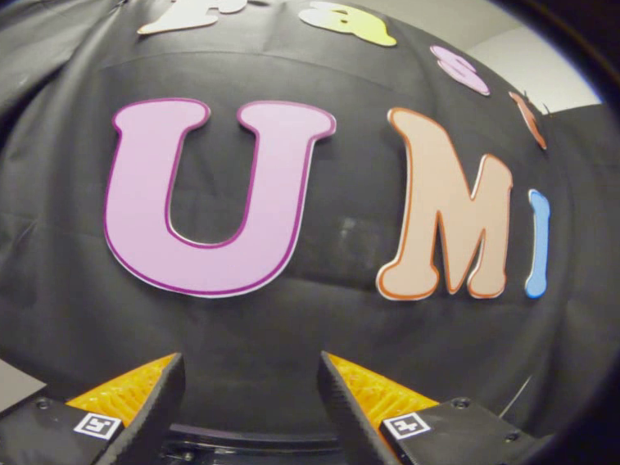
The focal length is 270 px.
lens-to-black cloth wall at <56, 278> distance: 26.5 centimeters
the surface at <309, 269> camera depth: 32.3 centimeters
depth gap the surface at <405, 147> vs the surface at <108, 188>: 6.9 centimeters
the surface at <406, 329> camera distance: 33.9 centimeters
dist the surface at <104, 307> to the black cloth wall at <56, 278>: 10.9 centimeters
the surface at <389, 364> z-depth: 33.4 centimeters
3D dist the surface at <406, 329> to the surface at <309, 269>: 17.4 centimeters
